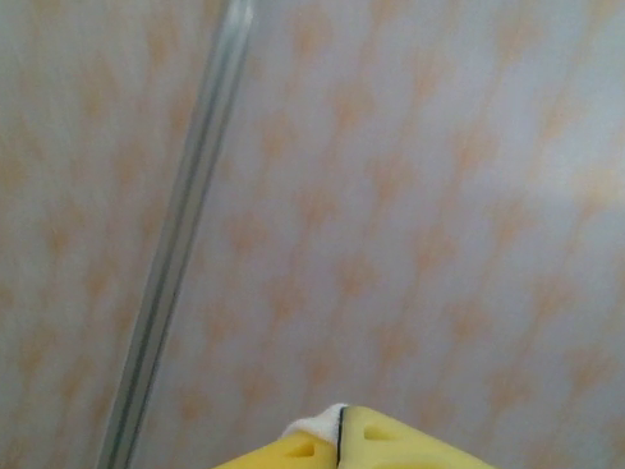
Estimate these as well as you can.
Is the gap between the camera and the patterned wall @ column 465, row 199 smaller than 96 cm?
yep
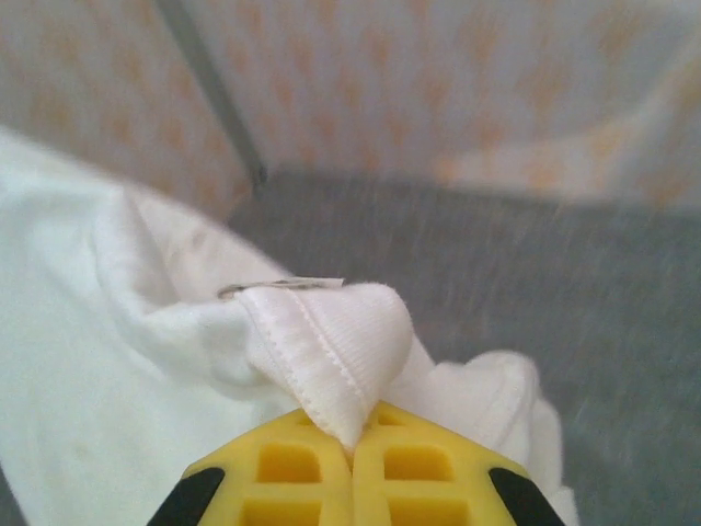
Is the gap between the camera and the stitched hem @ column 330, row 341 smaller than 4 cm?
nope
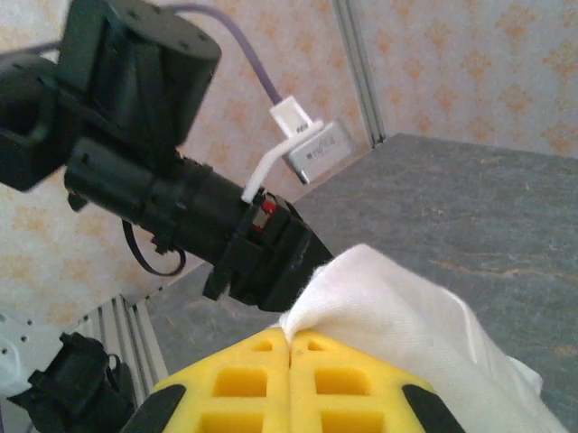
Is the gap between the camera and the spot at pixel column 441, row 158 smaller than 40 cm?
nope
